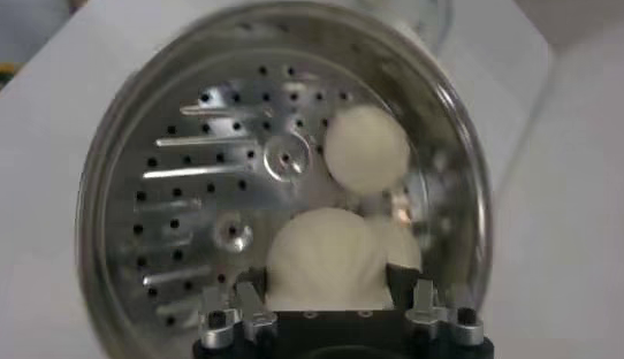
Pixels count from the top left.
From where the picture was taken, the spot at (7, 69) is about 77 cm away.
From where the picture was taken, the perforated tray at pixel (199, 190) is about 29 cm away.
From where the picture was taken, the spot at (158, 14) is about 43 cm away.
From where the picture was taken, the spot at (340, 31) is about 29 cm away.
From where the picture was taken, the spot at (229, 256) is about 29 cm away.
From where the picture was taken, the spot at (184, 63) is about 27 cm away.
